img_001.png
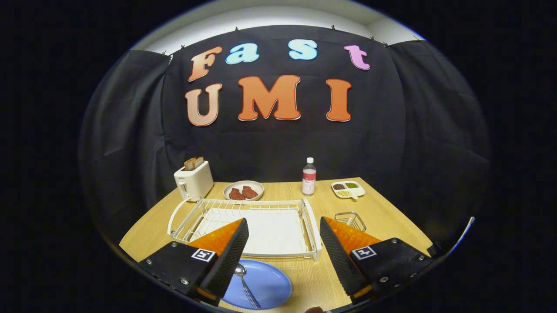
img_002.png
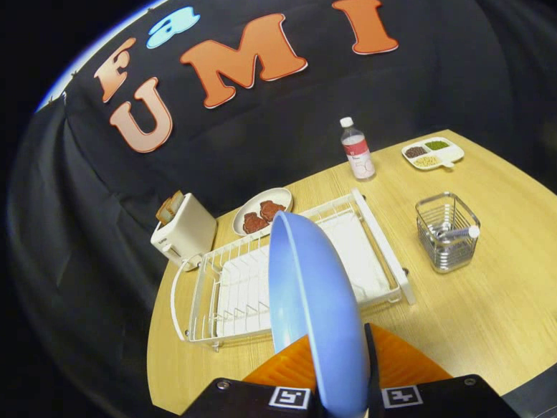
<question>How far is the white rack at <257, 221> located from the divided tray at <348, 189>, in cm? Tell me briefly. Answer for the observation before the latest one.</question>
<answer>Around 44.0 cm, point to point.</answer>
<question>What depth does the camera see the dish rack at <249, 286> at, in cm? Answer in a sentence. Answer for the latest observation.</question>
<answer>I'd estimate 46.3 cm.</answer>
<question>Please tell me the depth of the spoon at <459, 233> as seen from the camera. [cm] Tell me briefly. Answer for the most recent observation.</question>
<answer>Looks like 22.8 cm.</answer>
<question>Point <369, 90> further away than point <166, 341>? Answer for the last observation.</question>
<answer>Yes</answer>
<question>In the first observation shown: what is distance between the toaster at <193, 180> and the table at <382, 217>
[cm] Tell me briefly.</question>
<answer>About 77.2 cm, straight-line.</answer>
